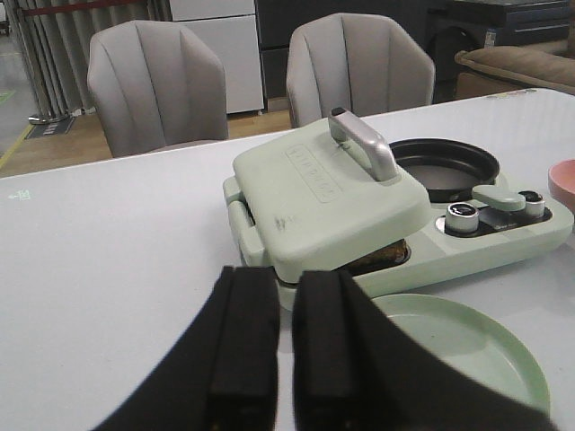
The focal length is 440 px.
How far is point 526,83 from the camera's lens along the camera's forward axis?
1.66 meters

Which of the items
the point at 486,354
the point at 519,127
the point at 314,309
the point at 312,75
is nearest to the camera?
the point at 314,309

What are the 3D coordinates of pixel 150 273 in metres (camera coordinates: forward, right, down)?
(0.549, -0.171, 0.097)

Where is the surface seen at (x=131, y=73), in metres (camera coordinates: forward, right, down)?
(1.625, -0.574, -0.449)

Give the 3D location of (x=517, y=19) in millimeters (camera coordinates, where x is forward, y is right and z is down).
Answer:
(2063, 1061, -819)

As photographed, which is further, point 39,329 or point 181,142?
point 181,142

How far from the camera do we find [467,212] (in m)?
0.47

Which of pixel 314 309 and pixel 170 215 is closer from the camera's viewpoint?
pixel 314 309

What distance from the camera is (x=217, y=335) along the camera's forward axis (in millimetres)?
84

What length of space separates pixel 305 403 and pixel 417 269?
0.39 metres

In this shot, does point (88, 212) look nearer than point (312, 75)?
Yes

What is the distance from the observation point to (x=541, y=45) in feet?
6.63

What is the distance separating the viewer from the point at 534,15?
2.07m

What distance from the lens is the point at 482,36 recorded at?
2120 mm

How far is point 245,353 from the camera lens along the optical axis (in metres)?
0.08

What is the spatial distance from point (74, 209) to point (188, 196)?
0.18 meters

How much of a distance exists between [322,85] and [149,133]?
0.72m

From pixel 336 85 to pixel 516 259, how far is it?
1.07 meters

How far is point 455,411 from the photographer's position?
61 millimetres

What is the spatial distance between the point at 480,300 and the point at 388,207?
15.8 centimetres

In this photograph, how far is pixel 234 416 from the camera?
0.07 metres

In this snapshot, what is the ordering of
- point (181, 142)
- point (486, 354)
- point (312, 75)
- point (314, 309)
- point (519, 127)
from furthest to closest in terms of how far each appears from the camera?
point (181, 142), point (312, 75), point (519, 127), point (486, 354), point (314, 309)

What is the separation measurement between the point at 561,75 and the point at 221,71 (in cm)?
121.7
